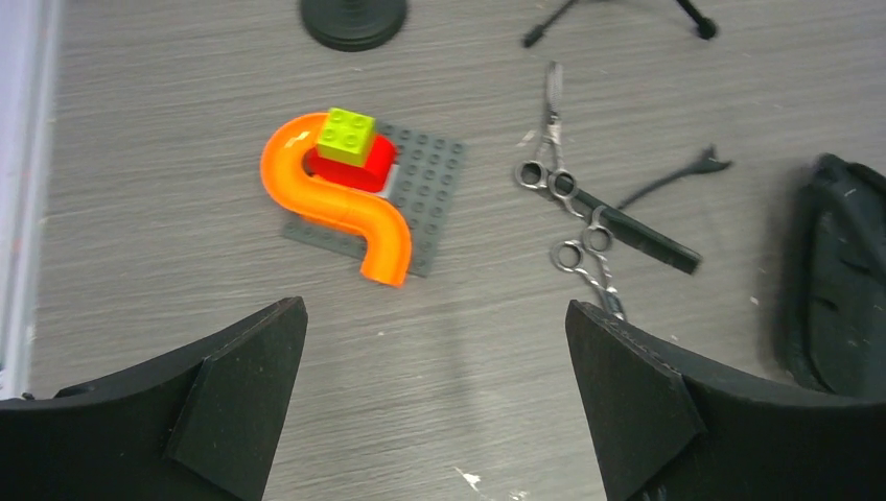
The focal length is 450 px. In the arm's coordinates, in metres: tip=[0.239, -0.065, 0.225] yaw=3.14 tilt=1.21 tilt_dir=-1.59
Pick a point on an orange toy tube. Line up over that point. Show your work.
Orange toy tube: pixel (333, 206)
Where the gripper would land: (429, 367)
Error right in the image ≈ -0.077 m
Error up in the image ≈ 0.123 m
Image right, in the arm's axes = (cos(yaw), sin(yaw)) = (cos(3.14), sin(3.14)) = (-1.000, 0.002)
Image up, in the arm's axes = (-sin(yaw), cos(yaw)) = (-0.002, -1.000)
Move = error right × image right + error up × image up = -0.077 × (-1.000, 0.002) + 0.123 × (-0.002, -1.000) = (0.077, -0.123) m
New position = tip + move = (0.239, -0.065) + (0.077, -0.123) = (0.316, -0.188) m
Length of the move = √(0.077² + (-0.123)²) = 0.145 m
Already lined up (within 0.02 m)? 0.145 ≥ 0.02, so no
